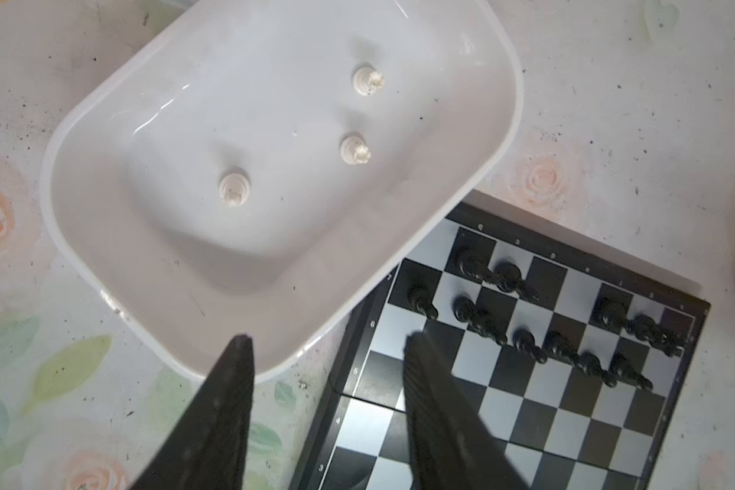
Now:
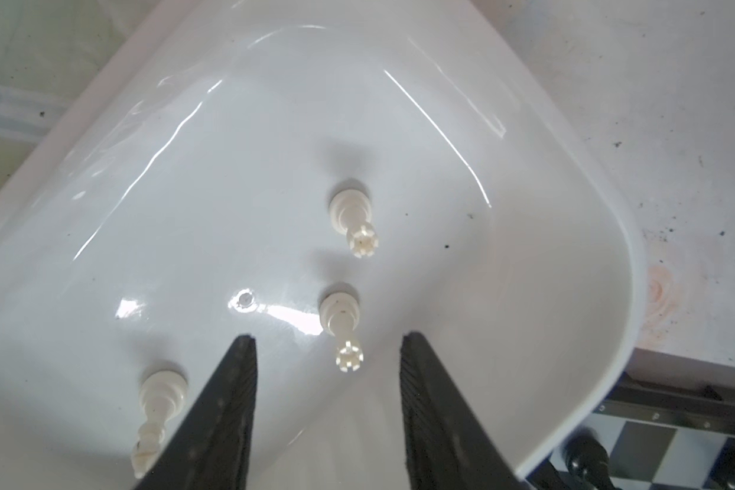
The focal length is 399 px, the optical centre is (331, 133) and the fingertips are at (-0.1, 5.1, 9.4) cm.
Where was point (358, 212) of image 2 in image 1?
[371, 79]
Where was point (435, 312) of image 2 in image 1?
[411, 158]
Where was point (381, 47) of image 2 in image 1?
out of view
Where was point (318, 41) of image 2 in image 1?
out of view
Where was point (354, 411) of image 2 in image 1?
[360, 224]
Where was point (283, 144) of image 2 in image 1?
[329, 34]
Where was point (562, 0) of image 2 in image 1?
out of view
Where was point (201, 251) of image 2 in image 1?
[271, 95]
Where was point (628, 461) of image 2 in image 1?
[537, 290]
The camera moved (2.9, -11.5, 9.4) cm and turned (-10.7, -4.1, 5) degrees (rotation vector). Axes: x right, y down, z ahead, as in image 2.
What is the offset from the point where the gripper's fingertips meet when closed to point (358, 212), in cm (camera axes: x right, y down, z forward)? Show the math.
Match in image 1: (371, 79)
Lens distortion: small
Without the rotation = (371, 79) rotated by (10.7, 4.1, -5) degrees = (394, -5)
Parallax in y = -5 - 212 = -217 px
Pixels from centre = -5 - 133 = -138 px
Depth = (focal length · move down - pixels from centre · move ahead) / parallax = (399 · (-11.5) - (-138) · 9.4) / (-217) = (-4588.5 - (-1297.2)) / (-217) = -3291.3 / (-217) = 15.2 cm
Right of the camera ≈ 1.1 cm
Down from the camera ≈ 2.8 cm
Offset = (right, down, depth) - fingertips = (1.1, 2.8, 15.2) - (-0.1, 5.1, 9.4) = (1.2, -2.3, 5.8) cm
Between the fingers? no
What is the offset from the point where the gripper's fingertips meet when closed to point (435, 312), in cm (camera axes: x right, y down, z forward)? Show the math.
Match in image 1: (411, 158)
Lens distortion: small
Without the rotation = (411, 158) rotated by (10.7, 4.1, -5) degrees = (441, 74)
Parallax in y = 74 - 312 = -238 px
Pixels from centre = 74 - 133 = -59 px
Depth = (focal length · move down - pixels from centre · move ahead) / parallax = (399 · (-11.5) - (-59) · 9.4) / (-238) = (-4588.5 - (-554.6)) / (-238) = -4033.9 / (-238) = 16.9 cm
Right of the camera ≈ 4.5 cm
Down from the camera ≈ 7.2 cm
Offset = (right, down, depth) - fingertips = (4.5, 7.2, 16.9) - (-0.1, 5.1, 9.4) = (4.6, 2.1, 7.5) cm
Between the fingers? no
